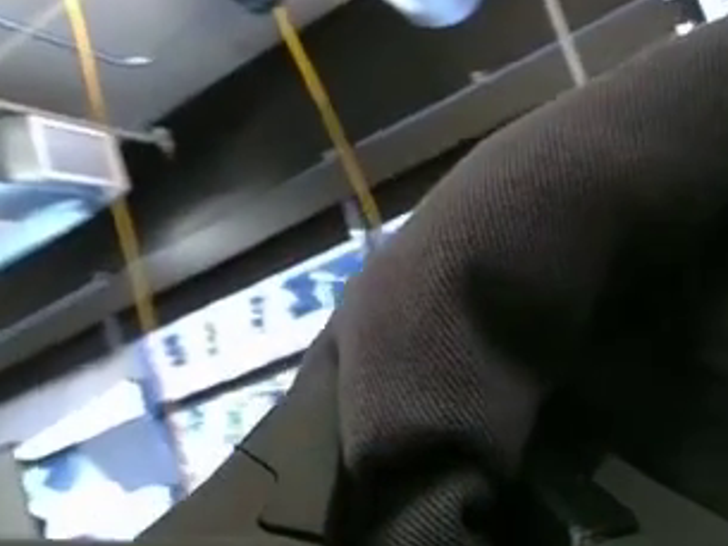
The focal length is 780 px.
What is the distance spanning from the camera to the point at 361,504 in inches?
3.15

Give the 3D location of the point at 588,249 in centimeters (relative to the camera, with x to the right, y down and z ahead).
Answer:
(2.7, -0.3, 9.6)

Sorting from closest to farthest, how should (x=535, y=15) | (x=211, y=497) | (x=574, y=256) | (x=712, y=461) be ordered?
1. (x=211, y=497)
2. (x=574, y=256)
3. (x=712, y=461)
4. (x=535, y=15)

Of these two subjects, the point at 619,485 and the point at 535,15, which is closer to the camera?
the point at 619,485

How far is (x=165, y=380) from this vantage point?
3807 millimetres

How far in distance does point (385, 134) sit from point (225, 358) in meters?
1.36

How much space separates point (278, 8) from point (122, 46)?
25.69 inches

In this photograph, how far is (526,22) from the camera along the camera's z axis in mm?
2926

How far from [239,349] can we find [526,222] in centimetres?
367.1

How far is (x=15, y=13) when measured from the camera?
276.9 centimetres

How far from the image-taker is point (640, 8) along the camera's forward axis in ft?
9.10

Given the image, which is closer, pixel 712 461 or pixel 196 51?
pixel 712 461

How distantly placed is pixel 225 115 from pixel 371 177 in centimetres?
78.4

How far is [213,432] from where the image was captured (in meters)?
3.73

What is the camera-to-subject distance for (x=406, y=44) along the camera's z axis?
10.175 ft

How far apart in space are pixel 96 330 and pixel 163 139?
1066 mm

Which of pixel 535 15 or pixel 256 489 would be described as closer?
pixel 256 489

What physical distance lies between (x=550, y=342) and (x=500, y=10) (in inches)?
121.21

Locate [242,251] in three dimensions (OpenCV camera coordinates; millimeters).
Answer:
(-563, -98, 3518)

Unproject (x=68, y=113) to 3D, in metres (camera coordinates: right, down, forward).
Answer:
(-1.336, -0.720, 3.390)

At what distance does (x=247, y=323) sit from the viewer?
367.5 cm

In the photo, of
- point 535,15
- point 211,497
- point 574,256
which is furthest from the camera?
point 535,15

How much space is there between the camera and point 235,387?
145.34 inches
